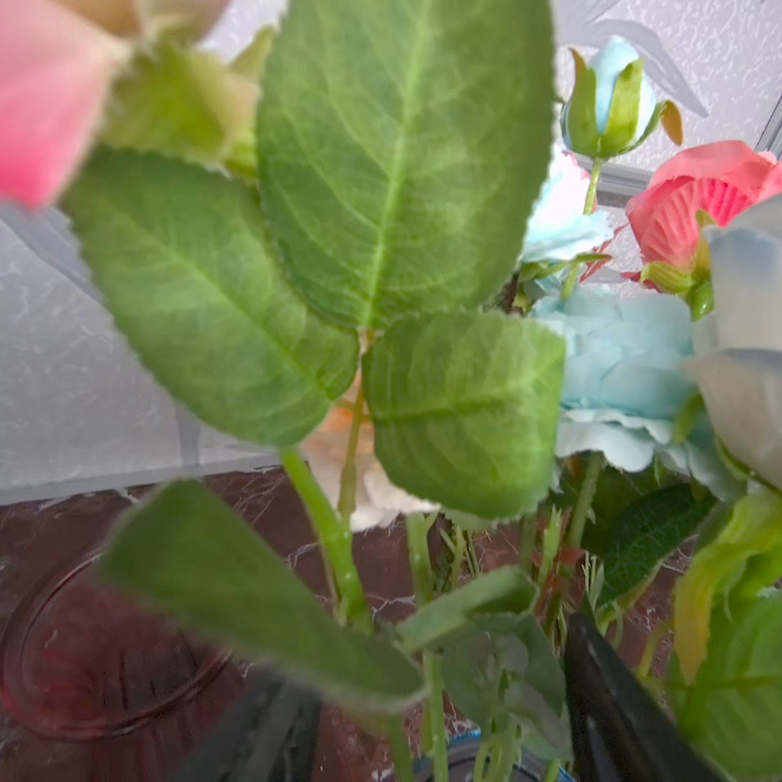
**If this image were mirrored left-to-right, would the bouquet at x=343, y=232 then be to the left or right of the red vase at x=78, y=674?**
left

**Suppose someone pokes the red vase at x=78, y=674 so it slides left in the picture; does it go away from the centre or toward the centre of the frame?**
away from the centre

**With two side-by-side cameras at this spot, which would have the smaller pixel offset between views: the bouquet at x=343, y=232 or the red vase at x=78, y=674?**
the red vase

